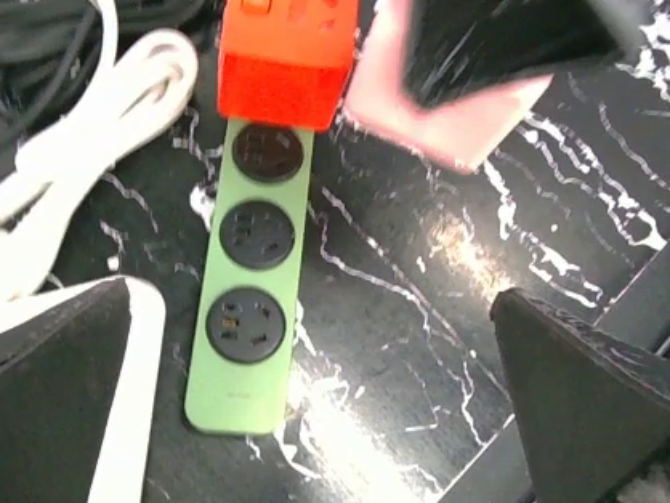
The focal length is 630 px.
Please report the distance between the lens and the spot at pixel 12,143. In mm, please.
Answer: 310 mm
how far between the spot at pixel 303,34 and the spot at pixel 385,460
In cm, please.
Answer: 20.8 cm
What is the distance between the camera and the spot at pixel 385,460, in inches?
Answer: 12.4 in
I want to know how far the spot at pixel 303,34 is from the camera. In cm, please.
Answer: 27.4 cm
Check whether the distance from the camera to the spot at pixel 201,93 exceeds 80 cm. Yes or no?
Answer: no
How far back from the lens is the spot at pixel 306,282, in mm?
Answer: 334 mm
